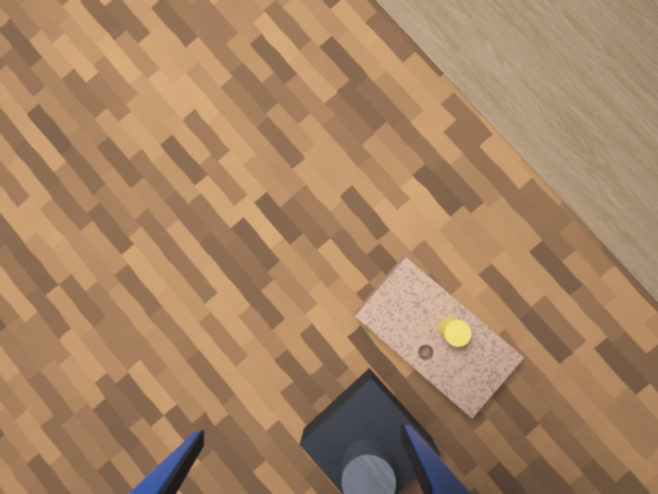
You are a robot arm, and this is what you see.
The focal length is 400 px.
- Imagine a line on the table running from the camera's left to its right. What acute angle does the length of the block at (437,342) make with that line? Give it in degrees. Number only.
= 41
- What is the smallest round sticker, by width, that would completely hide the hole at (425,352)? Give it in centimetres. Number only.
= 1
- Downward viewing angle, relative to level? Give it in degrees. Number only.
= 86
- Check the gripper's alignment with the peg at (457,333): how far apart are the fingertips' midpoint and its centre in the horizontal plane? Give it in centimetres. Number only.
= 9
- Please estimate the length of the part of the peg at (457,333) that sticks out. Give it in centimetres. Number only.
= 2
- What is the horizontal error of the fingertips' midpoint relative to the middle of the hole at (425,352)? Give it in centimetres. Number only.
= 7
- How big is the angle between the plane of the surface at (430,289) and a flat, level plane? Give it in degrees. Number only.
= 0
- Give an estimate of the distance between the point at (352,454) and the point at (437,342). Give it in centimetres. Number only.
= 10
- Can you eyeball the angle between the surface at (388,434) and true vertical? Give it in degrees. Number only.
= 90
